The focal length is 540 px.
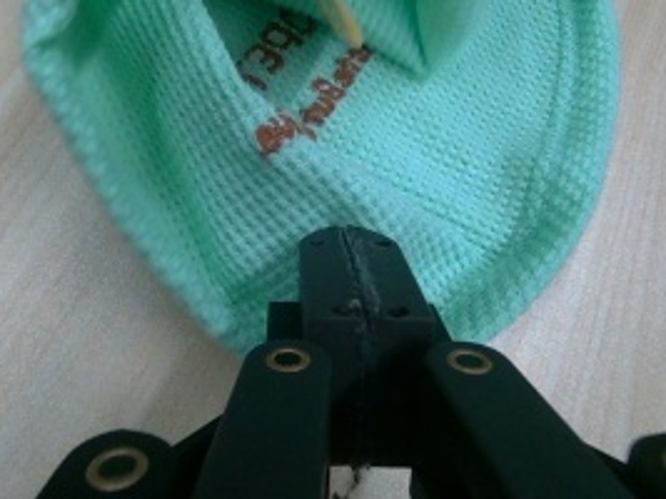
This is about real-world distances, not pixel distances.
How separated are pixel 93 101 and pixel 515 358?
95 mm

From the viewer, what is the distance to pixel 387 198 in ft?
0.329

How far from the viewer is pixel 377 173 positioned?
0.104 m

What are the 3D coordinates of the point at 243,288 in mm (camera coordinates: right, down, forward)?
(-16, 7, 95)

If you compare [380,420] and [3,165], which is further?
[3,165]

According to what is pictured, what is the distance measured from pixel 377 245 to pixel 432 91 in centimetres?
4.3

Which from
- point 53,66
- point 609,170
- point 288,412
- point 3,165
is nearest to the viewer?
point 288,412

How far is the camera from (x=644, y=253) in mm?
132

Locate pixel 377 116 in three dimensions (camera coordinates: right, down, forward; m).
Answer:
(0.009, -0.027, 0.110)

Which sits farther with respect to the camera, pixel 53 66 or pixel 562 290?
pixel 562 290

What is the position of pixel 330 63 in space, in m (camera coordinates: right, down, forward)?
(-0.001, -0.038, 0.111)

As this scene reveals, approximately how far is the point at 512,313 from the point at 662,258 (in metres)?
0.054

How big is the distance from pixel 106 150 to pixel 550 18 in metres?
0.106

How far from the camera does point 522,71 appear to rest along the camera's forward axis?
12.4 cm

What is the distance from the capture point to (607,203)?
0.441ft

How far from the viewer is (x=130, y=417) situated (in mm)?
102

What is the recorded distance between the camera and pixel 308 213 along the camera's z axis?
0.096m

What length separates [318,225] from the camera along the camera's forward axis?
0.316ft

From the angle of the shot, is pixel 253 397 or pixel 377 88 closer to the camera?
pixel 253 397

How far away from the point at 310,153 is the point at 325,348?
0.036 m

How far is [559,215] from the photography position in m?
0.109

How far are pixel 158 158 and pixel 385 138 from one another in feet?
0.144

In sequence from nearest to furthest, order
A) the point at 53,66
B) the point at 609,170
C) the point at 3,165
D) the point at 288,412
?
the point at 288,412, the point at 53,66, the point at 3,165, the point at 609,170
